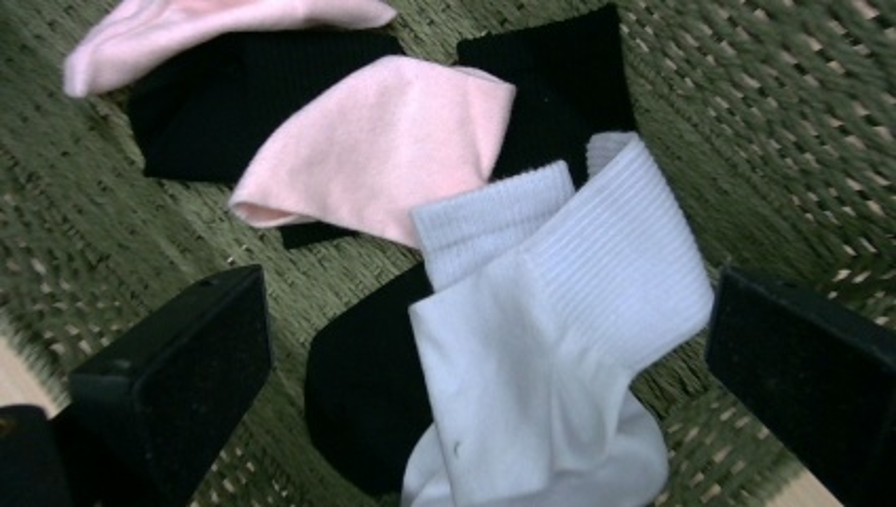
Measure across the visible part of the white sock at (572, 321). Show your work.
Real size ≈ 11.1 cm
Edges: (412, 315), (697, 327)
Size in the image = √((697 − 412)² + (327 − 315)²) = 285 px
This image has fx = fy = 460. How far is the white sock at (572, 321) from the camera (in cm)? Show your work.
Distance = focal length × real size ÷ size in the image = 460 × 11.1 ÷ 285 = 17.9 cm
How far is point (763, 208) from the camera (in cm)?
20.8
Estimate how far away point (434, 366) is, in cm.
18.6
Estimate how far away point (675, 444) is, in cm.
18.4
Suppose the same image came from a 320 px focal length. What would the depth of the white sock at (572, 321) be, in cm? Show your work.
Distance = focal length × real size ÷ size in the image = 320 × 11.1 ÷ 285 = 12.5 cm
